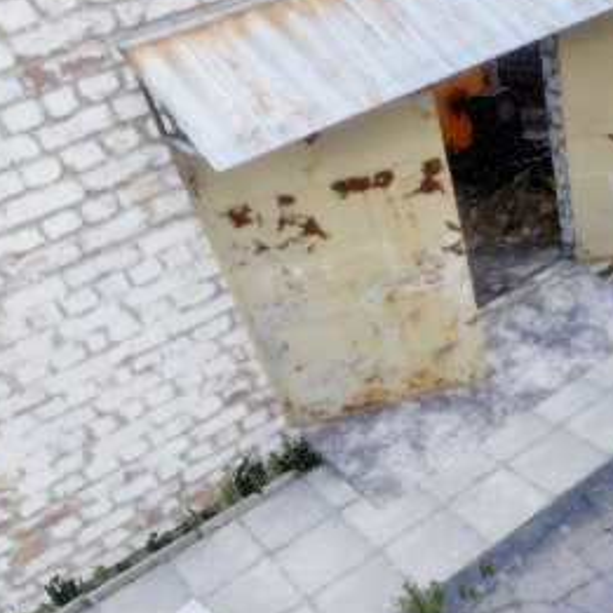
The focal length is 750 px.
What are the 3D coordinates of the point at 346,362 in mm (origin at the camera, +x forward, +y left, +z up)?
(10213, -581, -797)

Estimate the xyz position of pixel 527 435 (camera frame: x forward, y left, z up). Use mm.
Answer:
(9589, -2952, -1716)

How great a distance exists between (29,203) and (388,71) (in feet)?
12.7

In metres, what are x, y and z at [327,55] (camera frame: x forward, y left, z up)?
(8.52, -0.32, 2.50)

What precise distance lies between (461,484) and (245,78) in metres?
5.14

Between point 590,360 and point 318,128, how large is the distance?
211 inches

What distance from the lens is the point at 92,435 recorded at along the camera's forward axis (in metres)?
9.44

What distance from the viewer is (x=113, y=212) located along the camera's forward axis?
29.3ft

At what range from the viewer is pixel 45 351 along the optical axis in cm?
898

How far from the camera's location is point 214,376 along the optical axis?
32.7 ft

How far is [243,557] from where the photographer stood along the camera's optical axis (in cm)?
931

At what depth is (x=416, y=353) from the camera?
398 inches

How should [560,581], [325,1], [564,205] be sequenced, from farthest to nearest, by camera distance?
[564,205] > [325,1] > [560,581]

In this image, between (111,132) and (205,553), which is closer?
(111,132)

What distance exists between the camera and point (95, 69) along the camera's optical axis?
336 inches

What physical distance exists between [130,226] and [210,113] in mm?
1745

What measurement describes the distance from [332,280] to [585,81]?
486 centimetres

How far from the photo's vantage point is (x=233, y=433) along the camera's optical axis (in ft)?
33.7

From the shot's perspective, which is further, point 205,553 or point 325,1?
point 205,553

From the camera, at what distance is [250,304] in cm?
988

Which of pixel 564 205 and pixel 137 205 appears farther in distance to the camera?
pixel 564 205

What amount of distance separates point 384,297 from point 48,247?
12.3 feet

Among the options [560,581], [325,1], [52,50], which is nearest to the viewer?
[560,581]
